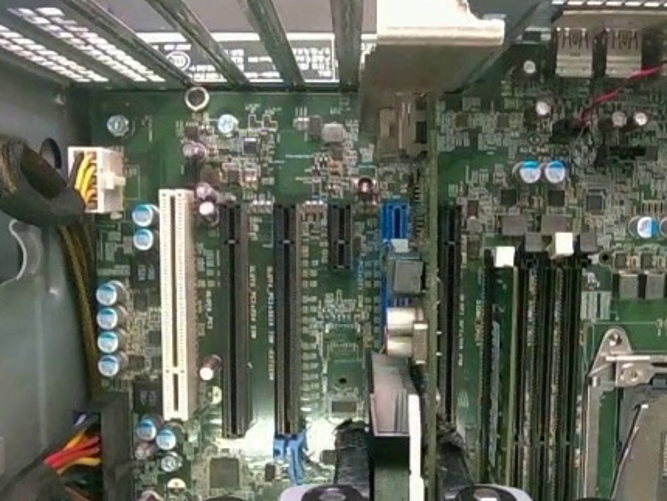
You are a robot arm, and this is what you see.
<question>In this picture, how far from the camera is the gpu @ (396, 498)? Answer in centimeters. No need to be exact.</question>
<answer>13cm from the camera.</answer>
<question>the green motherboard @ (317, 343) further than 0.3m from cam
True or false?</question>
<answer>False.</answer>
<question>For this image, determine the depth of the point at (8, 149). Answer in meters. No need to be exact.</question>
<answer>The point at (8, 149) sits about 0.18m away.</answer>
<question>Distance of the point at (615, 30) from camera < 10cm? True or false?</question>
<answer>False.</answer>
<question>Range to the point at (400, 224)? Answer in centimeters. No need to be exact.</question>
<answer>It's 23cm away.</answer>
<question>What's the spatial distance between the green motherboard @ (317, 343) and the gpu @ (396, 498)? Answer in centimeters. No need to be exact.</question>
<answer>My estimate is 11cm.</answer>
